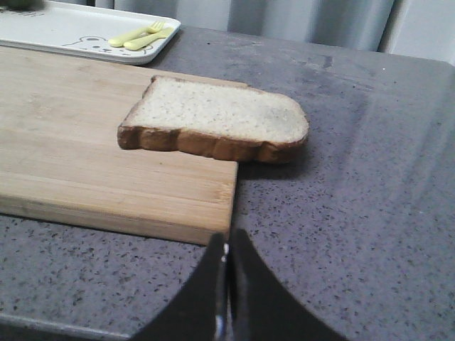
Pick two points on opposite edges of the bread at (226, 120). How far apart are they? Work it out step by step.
True size ≈ 13.6 cm
Edges: (129, 111), (307, 129)
Size in pixels = √((307 - 129)² + (129 - 111)²) = 179 px
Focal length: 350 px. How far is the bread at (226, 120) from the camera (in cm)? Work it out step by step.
Depth = focal length · true size / size in pixels = 350 · 13.6 / 179 = 26.6 cm
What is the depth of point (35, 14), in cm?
59.4
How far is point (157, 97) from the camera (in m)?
0.287
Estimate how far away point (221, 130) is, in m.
0.253
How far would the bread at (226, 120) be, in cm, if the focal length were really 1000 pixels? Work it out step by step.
Depth = focal length · true size / size in pixels = 1000 · 13.6 / 179 = 76.0 cm
